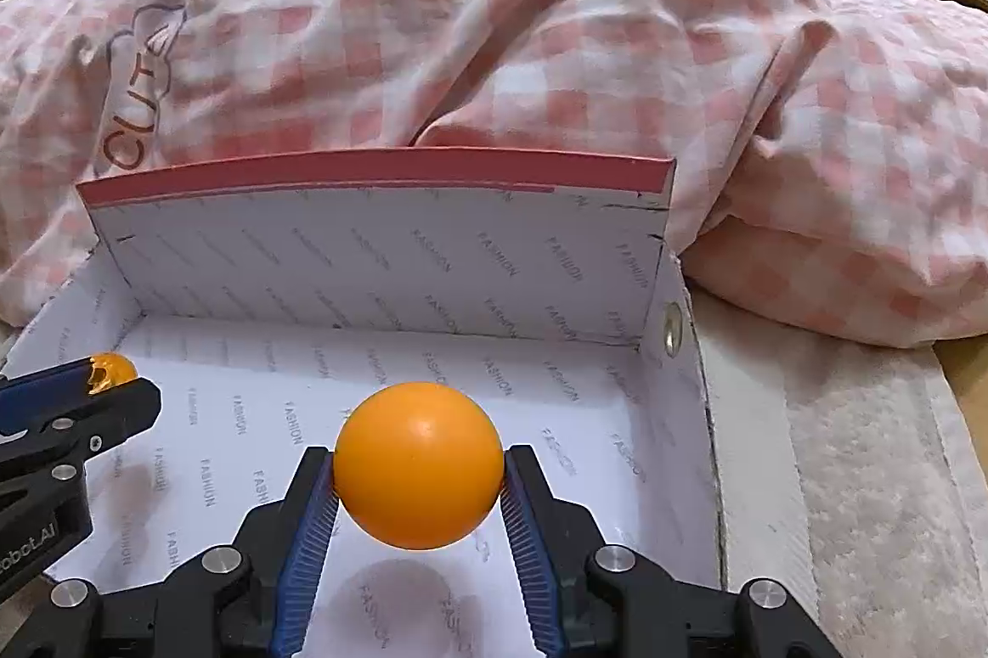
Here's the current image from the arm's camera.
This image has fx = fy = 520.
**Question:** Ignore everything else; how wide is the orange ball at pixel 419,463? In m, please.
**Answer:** 0.037m

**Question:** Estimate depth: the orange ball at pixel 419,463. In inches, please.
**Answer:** 4.0in

